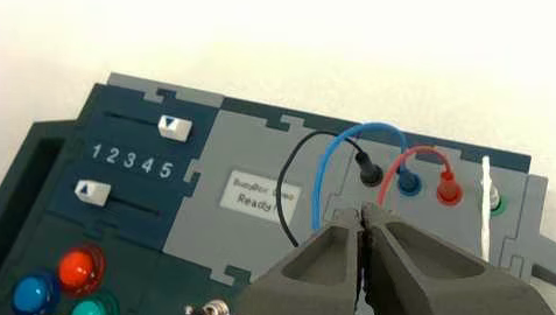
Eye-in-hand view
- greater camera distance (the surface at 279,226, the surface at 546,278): surface at 279,226
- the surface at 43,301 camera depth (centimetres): 33
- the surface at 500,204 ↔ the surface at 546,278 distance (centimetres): 4
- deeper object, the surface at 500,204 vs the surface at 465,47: surface at 465,47
